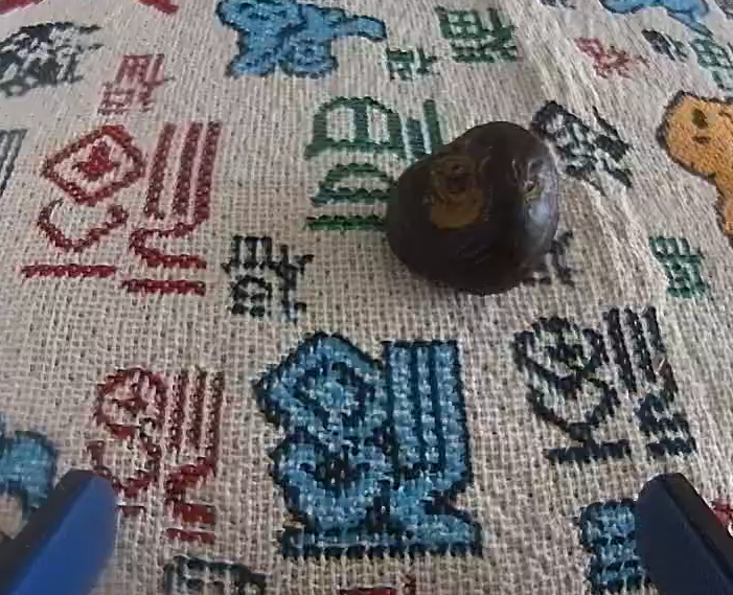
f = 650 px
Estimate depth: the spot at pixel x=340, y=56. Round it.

0.20 meters.

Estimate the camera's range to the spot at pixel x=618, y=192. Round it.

0.18 meters.

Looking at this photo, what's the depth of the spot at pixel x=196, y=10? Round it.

0.22 meters.

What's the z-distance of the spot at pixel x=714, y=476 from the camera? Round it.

0.13 meters.

